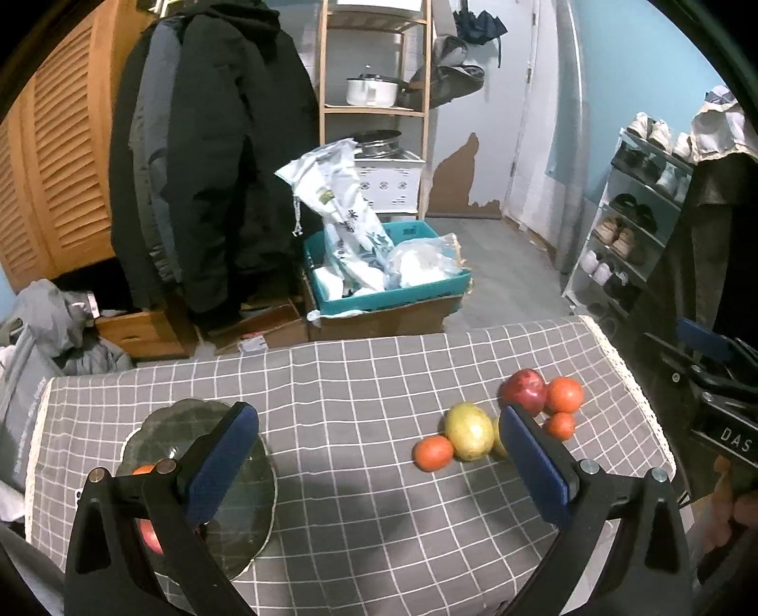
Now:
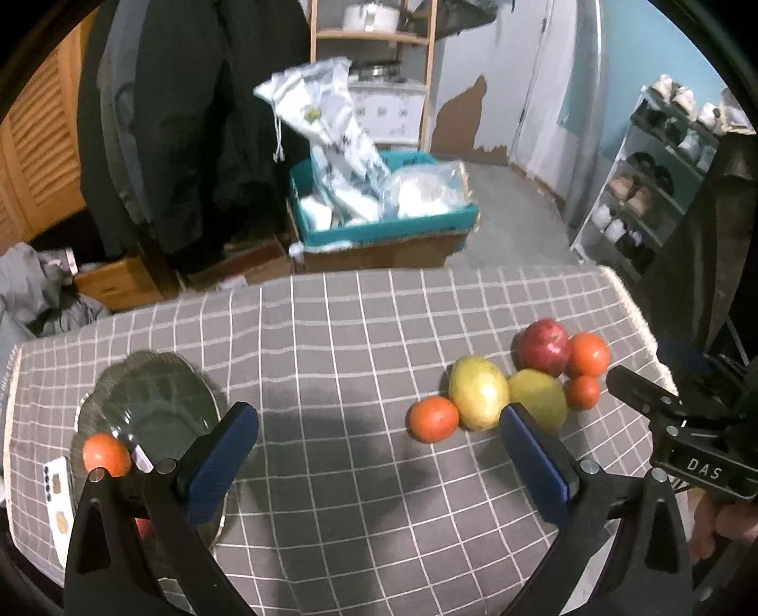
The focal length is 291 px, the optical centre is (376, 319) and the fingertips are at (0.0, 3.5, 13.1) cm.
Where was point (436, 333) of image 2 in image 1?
[434, 386]
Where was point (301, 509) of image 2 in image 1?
[332, 522]
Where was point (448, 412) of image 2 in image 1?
[445, 446]
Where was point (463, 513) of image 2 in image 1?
[459, 526]
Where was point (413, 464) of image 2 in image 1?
[418, 488]
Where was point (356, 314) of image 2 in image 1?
[370, 373]
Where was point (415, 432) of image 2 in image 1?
[419, 463]
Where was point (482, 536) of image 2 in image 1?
[476, 543]
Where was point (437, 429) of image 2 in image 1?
[437, 459]
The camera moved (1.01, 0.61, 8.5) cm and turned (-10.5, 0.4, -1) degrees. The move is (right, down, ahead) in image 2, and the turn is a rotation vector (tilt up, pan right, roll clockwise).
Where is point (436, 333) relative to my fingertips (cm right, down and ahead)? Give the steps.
Match in image 1: (434, 386)
Lens distortion: small
With the camera's turn undone = (434, 386) rotated by (10.5, -0.4, 1) degrees = (430, 332)
Shift in x = 430 − 436 = -6 px, too small to triangulate
Depth by eye ≈ 34.7 cm
Right of the camera = (x − centre x) × depth / focal length = (436 − 376) × 34.7 / 291 = 7.2 cm
Down from the camera = (y − centre y) × depth / focal length = (333 − 319) × 34.7 / 291 = 1.7 cm
Offset = (right, down, depth) − fingertips = (7.2, 1.7, 34.7) − (0.0, 3.5, 13.1) = (7.2, -1.8, 21.6) cm
Between the fingers? no
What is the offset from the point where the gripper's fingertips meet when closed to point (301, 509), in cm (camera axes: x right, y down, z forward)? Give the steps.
Match in image 1: (332, 522)
Lens distortion: too large to triangulate
Depth by eye ≈ 20.4 cm
Right of the camera ≈ -6.5 cm
Down from the camera ≈ 16.1 cm
Offset = (right, down, depth) − fingertips = (-6.5, 16.1, 20.4) − (0.0, 3.5, 13.1) = (-6.5, 12.6, 7.3) cm
Between the fingers? no
